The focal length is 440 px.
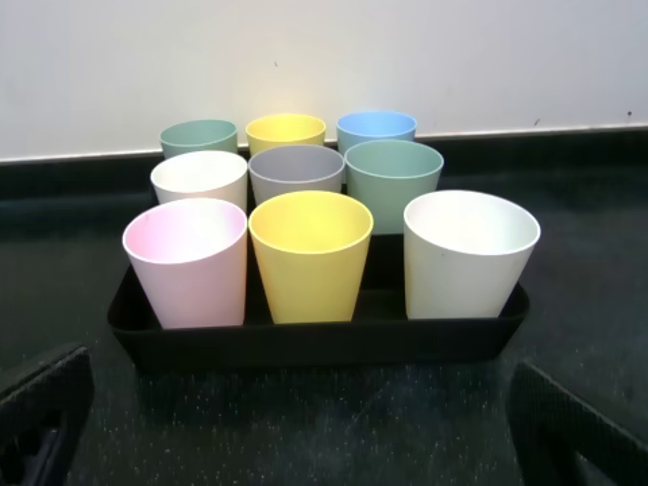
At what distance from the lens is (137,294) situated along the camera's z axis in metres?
0.316

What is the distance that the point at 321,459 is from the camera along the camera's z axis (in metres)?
0.241

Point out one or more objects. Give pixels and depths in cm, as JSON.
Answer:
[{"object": "tray", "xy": [313, 338], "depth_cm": 28.0}]

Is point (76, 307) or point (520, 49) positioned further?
point (520, 49)

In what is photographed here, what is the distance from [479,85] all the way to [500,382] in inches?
14.11

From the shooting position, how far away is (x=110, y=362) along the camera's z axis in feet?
0.967

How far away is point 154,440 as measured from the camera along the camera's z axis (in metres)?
0.245

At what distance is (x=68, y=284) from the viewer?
0.370m

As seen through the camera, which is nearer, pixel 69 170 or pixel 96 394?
pixel 96 394

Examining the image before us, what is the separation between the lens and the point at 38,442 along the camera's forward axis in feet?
0.260

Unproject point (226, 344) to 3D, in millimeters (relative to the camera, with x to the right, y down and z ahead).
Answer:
(-63, 66, 276)

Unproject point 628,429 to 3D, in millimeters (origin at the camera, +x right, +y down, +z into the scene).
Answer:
(48, 29, 74)

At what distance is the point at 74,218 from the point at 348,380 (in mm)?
373

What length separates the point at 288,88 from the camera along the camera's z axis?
19.31 inches

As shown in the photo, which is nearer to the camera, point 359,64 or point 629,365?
point 629,365

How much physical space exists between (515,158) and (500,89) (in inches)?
3.33

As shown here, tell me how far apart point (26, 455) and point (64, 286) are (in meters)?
0.341

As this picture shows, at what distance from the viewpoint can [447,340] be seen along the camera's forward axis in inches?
11.40
